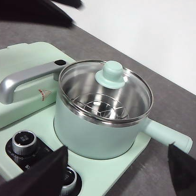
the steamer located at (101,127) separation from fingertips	17.4 cm
